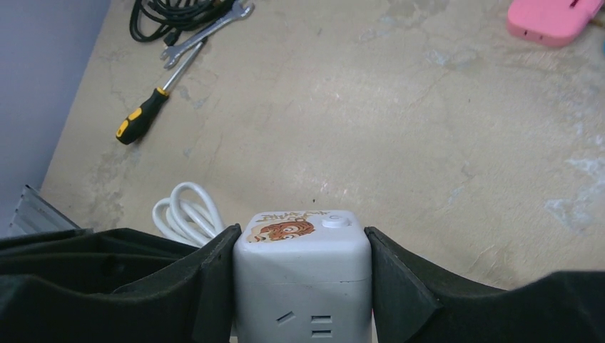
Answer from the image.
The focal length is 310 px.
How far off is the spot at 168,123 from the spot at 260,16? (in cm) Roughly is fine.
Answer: Approximately 20 centimetres.
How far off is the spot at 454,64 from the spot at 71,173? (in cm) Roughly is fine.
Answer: Approximately 62 centimetres.
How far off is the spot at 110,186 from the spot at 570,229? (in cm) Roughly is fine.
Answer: Approximately 57 centimetres.
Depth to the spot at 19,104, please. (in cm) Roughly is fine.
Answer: Close to 54 centimetres.
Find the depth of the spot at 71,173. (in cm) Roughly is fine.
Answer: Around 54 centimetres.
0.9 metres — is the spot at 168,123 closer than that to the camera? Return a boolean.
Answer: True
